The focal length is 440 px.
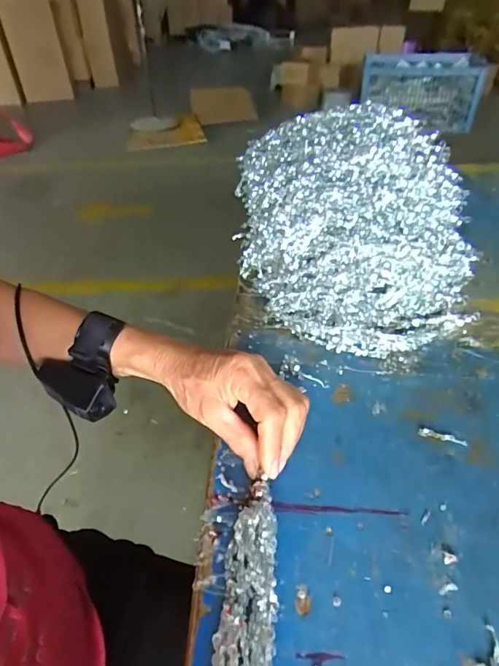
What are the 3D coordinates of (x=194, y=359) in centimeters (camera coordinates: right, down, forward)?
(-4.3, 2.1, 33.6)

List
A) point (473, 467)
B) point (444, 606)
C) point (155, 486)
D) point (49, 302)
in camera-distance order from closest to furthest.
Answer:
point (444, 606) → point (473, 467) → point (49, 302) → point (155, 486)

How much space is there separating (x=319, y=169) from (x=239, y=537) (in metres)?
0.326

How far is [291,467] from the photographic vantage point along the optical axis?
325 mm

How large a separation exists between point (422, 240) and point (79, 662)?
0.448m

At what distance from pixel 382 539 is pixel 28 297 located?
1.164 ft

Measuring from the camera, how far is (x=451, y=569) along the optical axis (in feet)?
0.875

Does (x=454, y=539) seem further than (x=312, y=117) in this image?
No

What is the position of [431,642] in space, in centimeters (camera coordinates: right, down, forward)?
(10.0, 17.0, 24.0)

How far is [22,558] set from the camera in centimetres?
33.7

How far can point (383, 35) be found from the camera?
2.259 m

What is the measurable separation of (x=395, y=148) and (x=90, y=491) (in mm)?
1015

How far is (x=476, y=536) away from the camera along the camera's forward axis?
0.929 feet

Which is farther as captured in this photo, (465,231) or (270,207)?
(465,231)

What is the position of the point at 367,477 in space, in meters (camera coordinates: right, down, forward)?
(0.085, 0.105, 0.316)

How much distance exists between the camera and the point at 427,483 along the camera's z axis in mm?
311

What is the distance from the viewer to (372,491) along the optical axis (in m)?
0.307

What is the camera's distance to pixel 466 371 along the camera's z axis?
0.394 metres

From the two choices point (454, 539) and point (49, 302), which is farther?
point (49, 302)

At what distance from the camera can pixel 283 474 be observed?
0.320 m

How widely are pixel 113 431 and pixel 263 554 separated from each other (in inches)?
41.63

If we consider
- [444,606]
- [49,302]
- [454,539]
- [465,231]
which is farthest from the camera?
[465,231]

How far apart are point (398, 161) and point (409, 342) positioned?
0.169 metres
